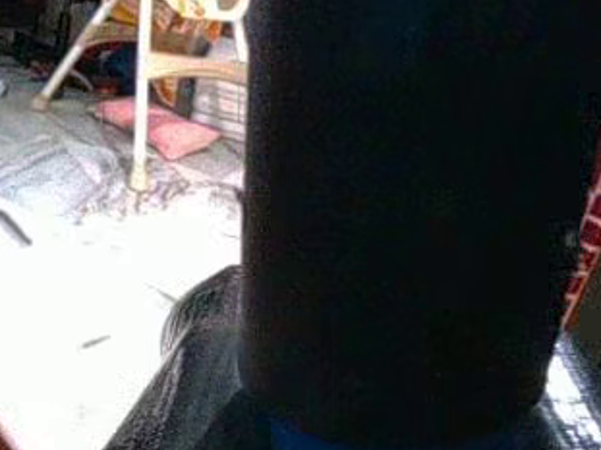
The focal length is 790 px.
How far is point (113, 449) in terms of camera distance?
8.7 cm

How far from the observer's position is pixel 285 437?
59 millimetres

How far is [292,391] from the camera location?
58 mm

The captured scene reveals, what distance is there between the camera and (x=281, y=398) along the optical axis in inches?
2.30

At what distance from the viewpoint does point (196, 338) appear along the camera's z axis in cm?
7.4
